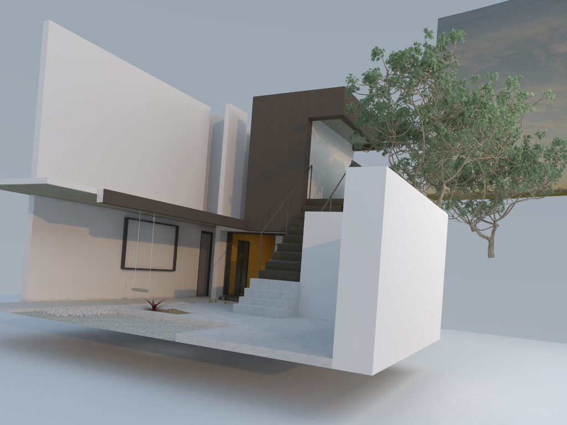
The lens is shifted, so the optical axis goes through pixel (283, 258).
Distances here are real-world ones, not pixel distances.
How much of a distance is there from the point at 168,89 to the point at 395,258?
381 inches

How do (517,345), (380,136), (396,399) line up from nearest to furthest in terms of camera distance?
(396,399)
(380,136)
(517,345)

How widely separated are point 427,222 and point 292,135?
6.44 m

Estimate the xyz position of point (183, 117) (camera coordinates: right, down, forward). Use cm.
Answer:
(-285, -400, 1387)

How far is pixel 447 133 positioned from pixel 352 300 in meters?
6.17

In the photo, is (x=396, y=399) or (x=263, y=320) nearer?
(x=396, y=399)

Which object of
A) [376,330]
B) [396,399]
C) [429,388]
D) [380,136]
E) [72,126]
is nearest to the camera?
[376,330]

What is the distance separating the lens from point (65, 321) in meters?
7.95

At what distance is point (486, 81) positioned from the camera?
22161 mm

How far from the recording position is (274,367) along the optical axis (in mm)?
8663

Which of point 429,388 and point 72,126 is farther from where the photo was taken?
point 72,126

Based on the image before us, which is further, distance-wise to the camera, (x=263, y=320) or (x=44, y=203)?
(x=44, y=203)

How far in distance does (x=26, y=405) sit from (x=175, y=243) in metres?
8.52

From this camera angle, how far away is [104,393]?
6234mm

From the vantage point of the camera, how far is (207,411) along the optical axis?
19.0 feet

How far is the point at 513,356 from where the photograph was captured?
39.4ft

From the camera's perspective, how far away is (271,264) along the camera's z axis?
11215mm

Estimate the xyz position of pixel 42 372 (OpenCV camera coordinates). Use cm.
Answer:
(-350, 165, 710)

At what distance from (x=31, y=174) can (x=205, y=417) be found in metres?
7.13

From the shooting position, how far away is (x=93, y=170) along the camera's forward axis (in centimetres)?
1122

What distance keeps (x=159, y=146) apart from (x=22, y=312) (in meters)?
6.14

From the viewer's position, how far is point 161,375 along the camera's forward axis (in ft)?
24.4

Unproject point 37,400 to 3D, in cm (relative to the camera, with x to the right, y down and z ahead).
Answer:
(-290, 167, 576)
